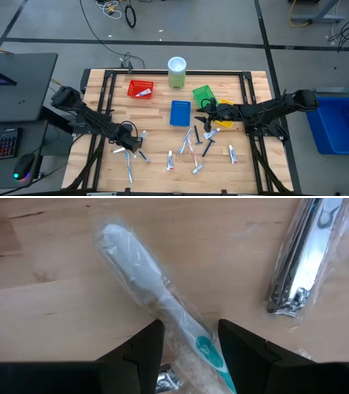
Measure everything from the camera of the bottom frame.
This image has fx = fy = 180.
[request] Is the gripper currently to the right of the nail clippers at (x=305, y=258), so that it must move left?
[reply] No
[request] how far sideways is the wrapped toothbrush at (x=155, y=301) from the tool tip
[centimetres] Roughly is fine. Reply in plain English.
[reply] Laterally, the wrapped toothbrush at (x=155, y=301) lies away from the gripper tips by 2 centimetres to the left.
